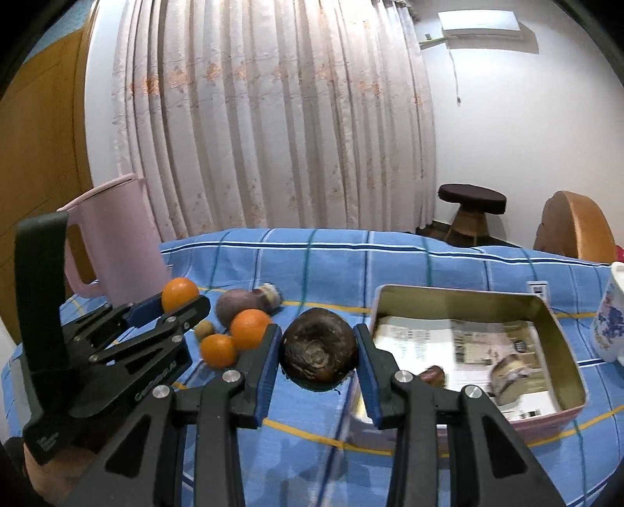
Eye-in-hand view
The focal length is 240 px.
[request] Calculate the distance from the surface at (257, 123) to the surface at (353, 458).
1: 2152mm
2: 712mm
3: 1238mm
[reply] 3: 1238mm
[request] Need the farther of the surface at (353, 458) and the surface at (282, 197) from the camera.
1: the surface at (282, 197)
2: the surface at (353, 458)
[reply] 1: the surface at (282, 197)
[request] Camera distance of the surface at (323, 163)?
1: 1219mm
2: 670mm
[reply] 1: 1219mm
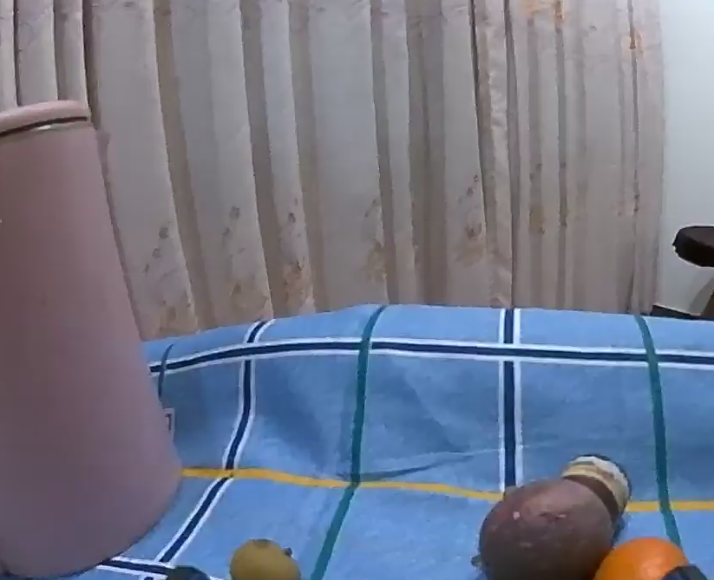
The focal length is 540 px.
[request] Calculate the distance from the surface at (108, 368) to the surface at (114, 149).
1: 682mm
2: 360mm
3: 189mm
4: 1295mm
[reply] 1: 682mm
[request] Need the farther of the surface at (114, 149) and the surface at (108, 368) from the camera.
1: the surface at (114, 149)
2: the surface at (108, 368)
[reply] 1: the surface at (114, 149)
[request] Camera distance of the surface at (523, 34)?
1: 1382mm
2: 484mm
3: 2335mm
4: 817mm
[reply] 1: 1382mm
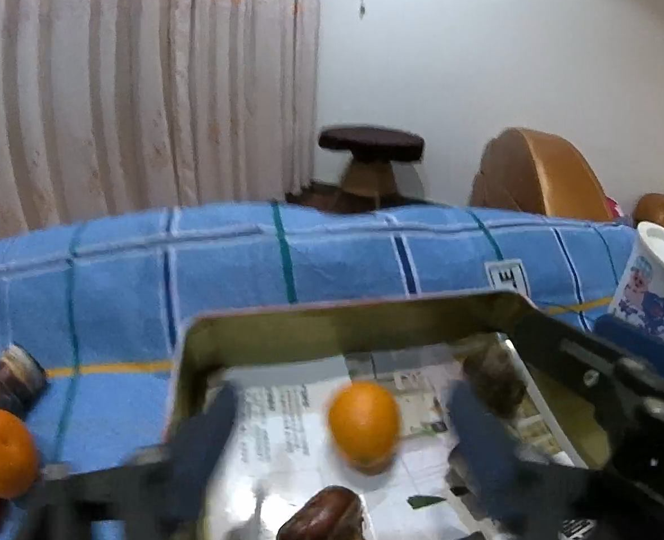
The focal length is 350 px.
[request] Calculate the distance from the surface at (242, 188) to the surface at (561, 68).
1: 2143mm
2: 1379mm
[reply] 1: 2143mm
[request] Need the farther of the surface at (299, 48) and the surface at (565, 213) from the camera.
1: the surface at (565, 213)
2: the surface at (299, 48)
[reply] 2: the surface at (299, 48)
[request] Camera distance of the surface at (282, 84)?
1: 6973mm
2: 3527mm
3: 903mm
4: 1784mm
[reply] 4: 1784mm
